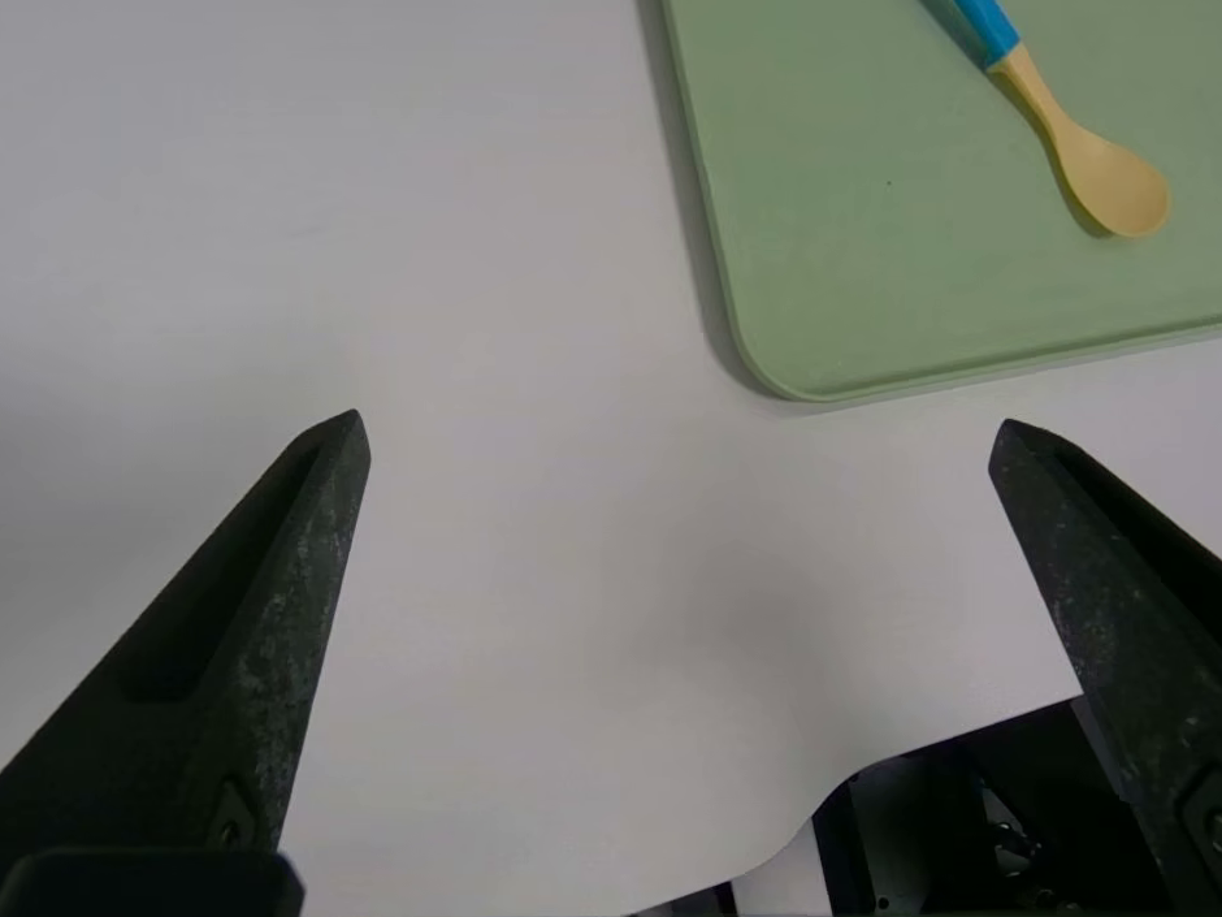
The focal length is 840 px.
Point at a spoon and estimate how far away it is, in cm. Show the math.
Pixel: (1119, 190)
Opposite edges: (985, 48), (1157, 228)
Apparent size = √((1157 − 985)² + (228 − 48)²) = 249 px
Physical size ≈ 11.1 cm
Depth = focal length × physical size ÷ apparent size = 840 × 11.1 ÷ 249 = 37.4 cm
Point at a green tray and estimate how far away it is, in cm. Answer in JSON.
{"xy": [917, 271], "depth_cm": 34.9}
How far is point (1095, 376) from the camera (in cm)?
36.9
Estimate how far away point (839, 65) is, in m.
0.349
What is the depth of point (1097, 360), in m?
0.371
